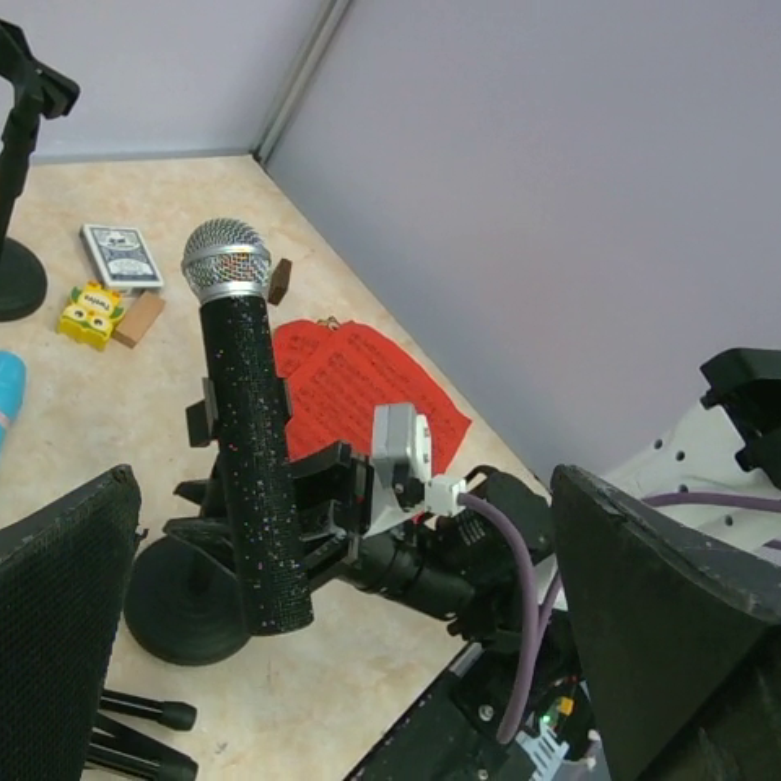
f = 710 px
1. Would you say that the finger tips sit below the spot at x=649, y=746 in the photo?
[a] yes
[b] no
b
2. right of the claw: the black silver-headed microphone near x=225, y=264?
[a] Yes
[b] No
b
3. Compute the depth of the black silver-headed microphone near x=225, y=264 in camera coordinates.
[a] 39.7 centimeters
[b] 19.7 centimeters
a
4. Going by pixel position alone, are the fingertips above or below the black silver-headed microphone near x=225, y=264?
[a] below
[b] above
a
